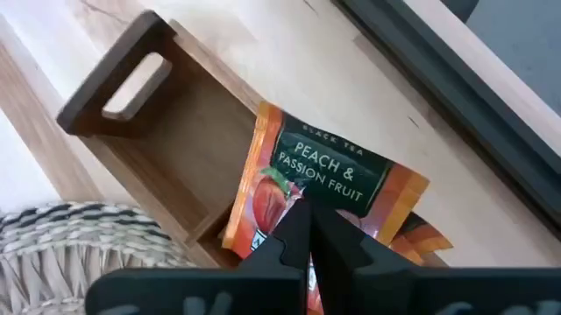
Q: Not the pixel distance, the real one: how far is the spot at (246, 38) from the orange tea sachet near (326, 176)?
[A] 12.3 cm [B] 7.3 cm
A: A
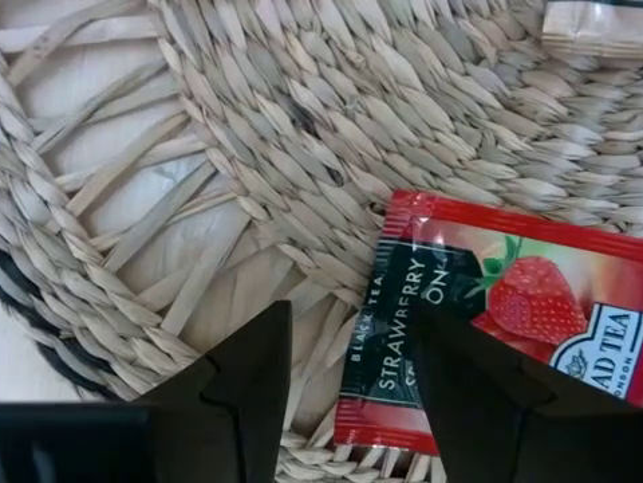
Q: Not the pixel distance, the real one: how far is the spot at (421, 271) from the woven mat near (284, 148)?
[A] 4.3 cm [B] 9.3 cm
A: A
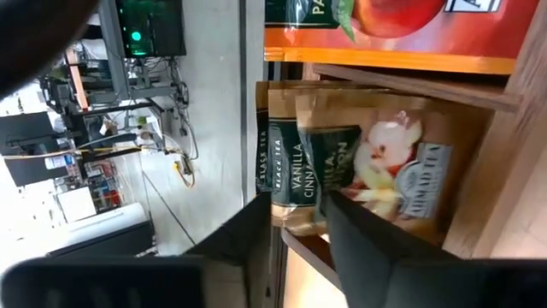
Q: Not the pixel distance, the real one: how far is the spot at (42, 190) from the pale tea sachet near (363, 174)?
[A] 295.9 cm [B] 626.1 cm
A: B
